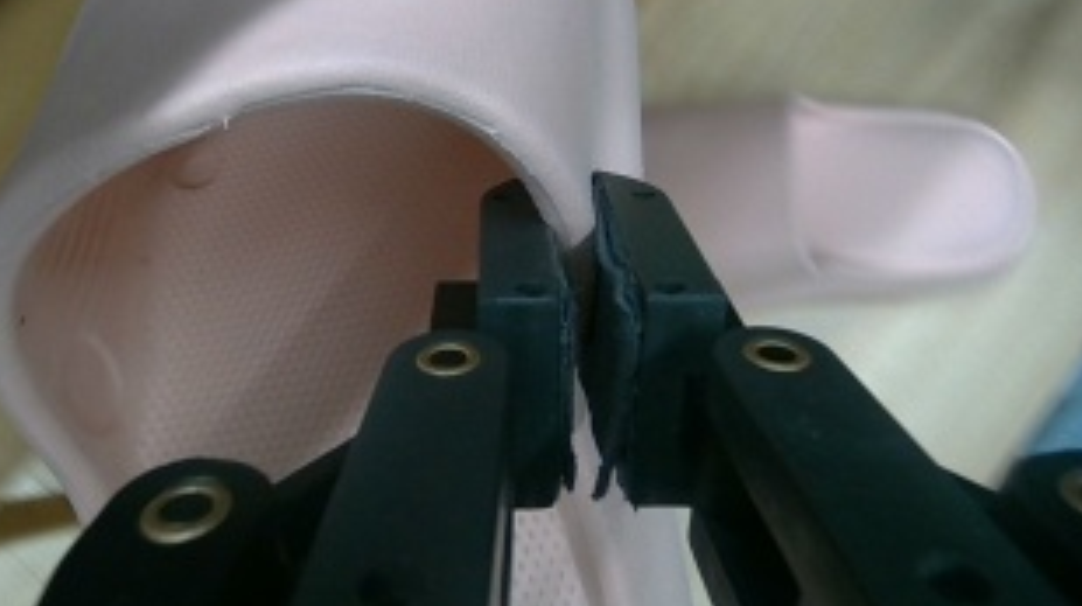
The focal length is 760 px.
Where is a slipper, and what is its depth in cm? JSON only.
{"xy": [842, 201], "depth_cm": 35.3}
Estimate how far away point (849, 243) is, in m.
0.349
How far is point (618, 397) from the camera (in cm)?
8.9
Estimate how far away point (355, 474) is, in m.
0.062
